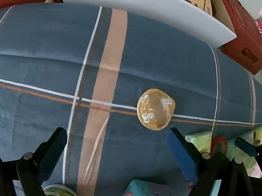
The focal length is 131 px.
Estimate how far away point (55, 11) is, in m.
0.17
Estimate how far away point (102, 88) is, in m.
0.16
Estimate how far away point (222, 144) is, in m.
0.17
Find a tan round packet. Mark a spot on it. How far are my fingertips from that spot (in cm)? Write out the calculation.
Where the fingertips would meet: pixel (115, 127), depth: about 13.1 cm
Tan round packet: pixel (155, 109), depth: about 15.4 cm
Forward = object depth - fingertip depth = 15.4 - 13.1 = 2.3 cm
Right of the fingertips: about 4.9 cm
Down from the fingertips: about -1.4 cm
Total distance = sqrt(forward^2 + right^2 + down^2) = sqrt(2.3^2 + 4.9^2 + (-1.4)^2) = 5.6 cm
